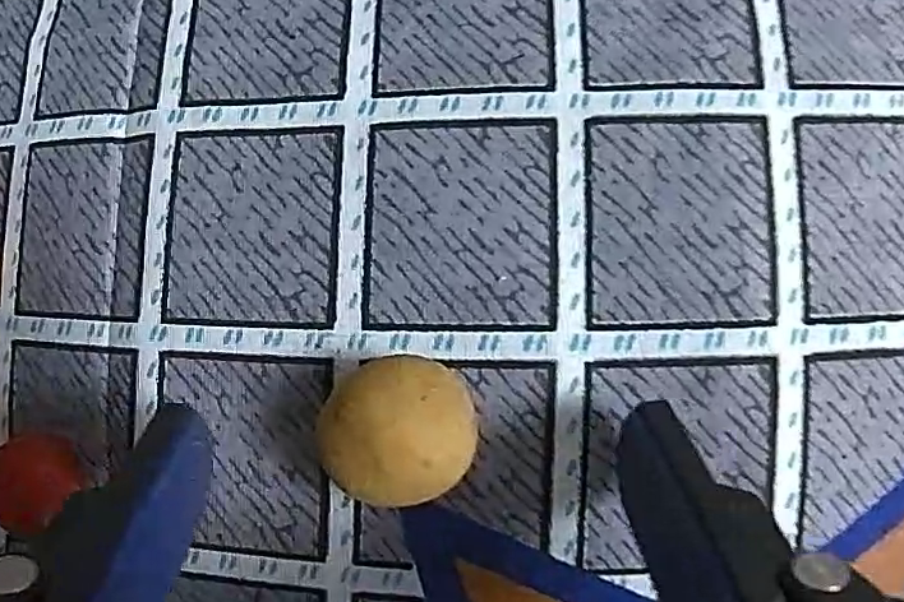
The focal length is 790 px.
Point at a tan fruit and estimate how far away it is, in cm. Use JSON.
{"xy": [396, 430], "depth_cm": 11.6}
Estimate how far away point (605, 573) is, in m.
0.124
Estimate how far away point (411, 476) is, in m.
0.116
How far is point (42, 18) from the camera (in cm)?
16.8
